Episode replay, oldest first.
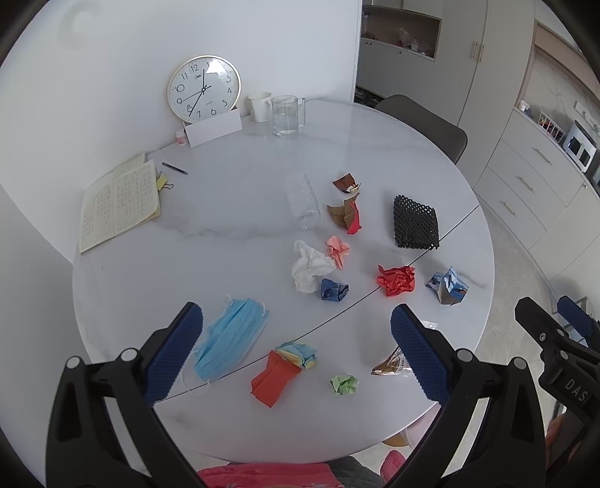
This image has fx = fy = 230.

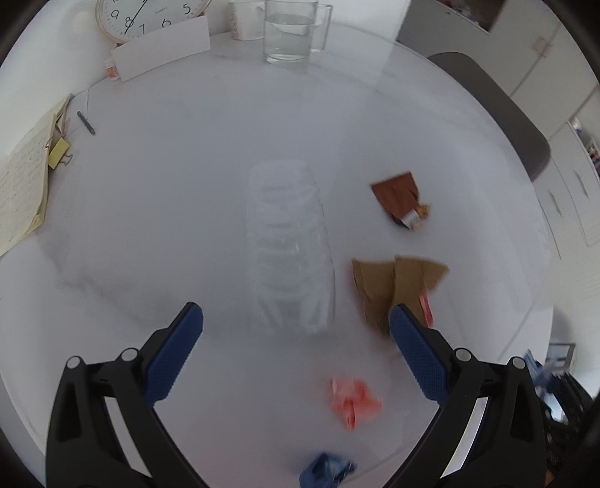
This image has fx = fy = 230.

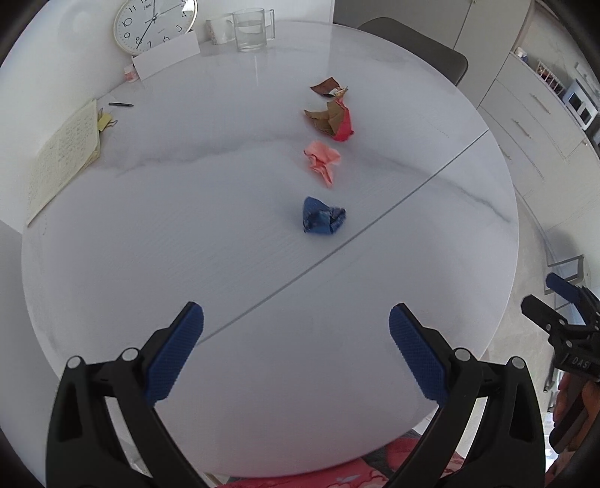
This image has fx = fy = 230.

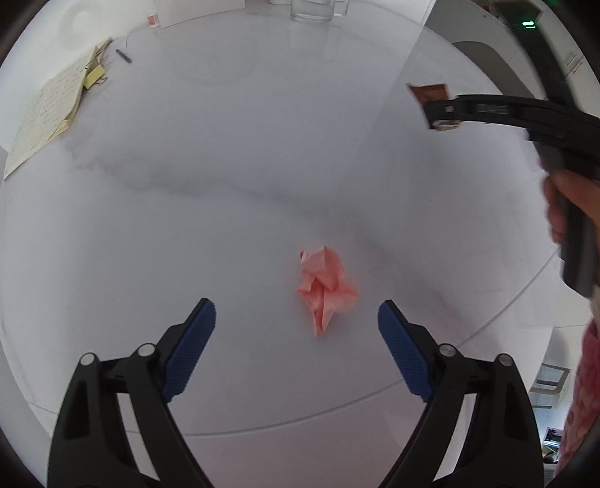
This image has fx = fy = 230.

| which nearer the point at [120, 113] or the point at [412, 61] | point at [120, 113] |
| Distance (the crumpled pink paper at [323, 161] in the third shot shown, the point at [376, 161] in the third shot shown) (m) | 0.086 |
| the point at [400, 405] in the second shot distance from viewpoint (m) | 0.163 |
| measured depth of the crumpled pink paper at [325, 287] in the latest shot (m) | 0.152 |
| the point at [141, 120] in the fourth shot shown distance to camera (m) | 0.196 |
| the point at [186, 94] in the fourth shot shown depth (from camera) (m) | 0.208 |
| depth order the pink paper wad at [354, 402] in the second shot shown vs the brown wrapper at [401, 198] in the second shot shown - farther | brown wrapper |
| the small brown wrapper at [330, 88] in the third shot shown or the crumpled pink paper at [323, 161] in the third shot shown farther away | small brown wrapper |
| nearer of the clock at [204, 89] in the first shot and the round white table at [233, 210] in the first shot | round white table |
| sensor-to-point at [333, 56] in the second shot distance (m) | 0.328 |
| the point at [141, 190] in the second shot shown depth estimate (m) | 0.205 |
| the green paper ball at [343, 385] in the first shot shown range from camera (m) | 0.295 |
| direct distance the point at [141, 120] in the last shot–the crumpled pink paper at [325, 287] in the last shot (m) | 0.268 |
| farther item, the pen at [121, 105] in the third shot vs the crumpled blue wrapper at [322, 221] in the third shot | pen |
